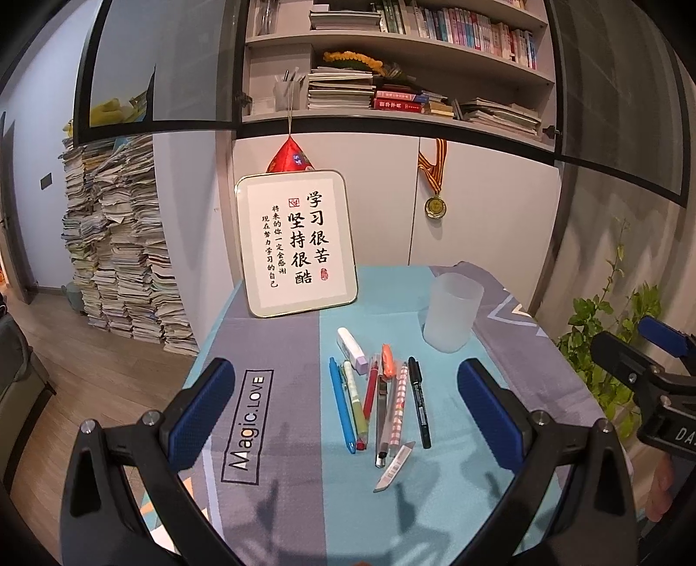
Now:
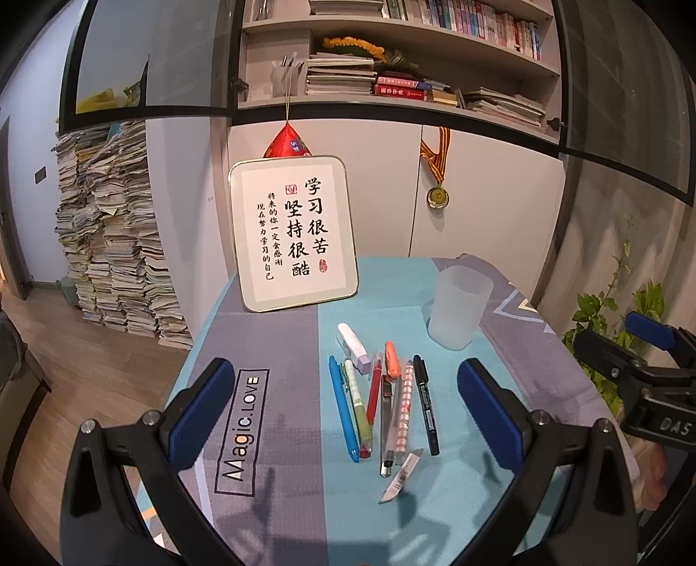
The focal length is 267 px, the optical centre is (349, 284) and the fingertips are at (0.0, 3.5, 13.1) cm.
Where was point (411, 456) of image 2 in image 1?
[403, 449]
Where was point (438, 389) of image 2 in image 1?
[431, 388]
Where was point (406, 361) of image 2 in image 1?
[402, 362]
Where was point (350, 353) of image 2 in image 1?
[349, 355]
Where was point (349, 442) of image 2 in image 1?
[346, 436]
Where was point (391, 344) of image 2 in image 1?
[387, 346]
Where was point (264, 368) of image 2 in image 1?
[269, 368]
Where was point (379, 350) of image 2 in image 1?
[376, 352]
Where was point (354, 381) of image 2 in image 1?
[352, 380]
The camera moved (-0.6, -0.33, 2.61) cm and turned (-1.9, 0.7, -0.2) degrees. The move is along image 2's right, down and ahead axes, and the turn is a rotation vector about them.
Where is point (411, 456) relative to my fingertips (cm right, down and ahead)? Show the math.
In image 1: (403, 449)
Lens distortion: too large to triangulate
Depth by eye ≈ 20.0 cm
Right of the camera ≈ 5.6 cm
Down from the camera ≈ 15.6 cm
From the fingertips = (right, down, depth) - fingertips = (5.6, 15.6, 20.0) - (0.0, 3.5, 13.1) = (5.6, 12.1, 6.9) cm
Between the fingers? no
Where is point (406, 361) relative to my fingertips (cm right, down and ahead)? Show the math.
In image 1: (402, 362)
Lens distortion: small
Corrected for the turn = (402, 362) rotated by (1.9, -0.7, 0.2) degrees = (398, 352)
Shift in y = 352 - 361 = -9 px, too small to triangulate
Depth by eye ≈ 32.3 cm
Right of the camera ≈ 7.3 cm
Down from the camera ≈ 9.7 cm
From the fingertips = (right, down, depth) - fingertips = (7.3, 9.7, 32.3) - (0.0, 3.5, 13.1) = (7.3, 6.2, 19.2) cm
Between the fingers? no
